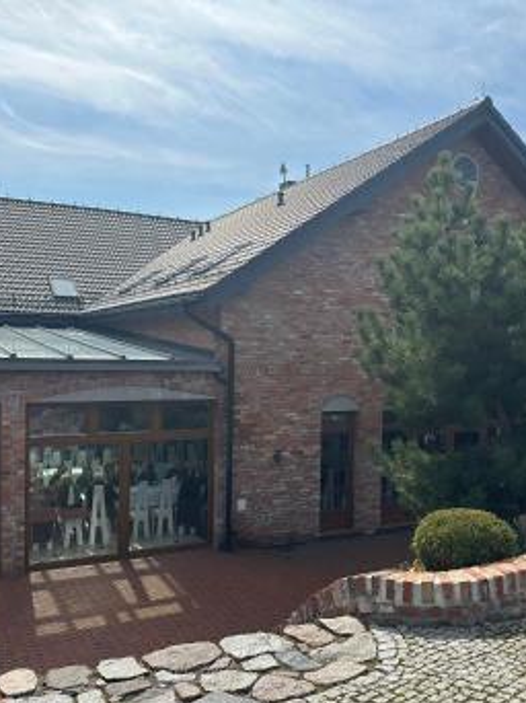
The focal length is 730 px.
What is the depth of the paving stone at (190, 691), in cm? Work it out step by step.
Edges: (174, 690), (203, 690)
True size ≈ 21.5 cm
Size in the image = 203 - 174 = 29 px
Distance = focal length × true size / size in the image = 730 × 21.5 / 29 = 541.2 cm
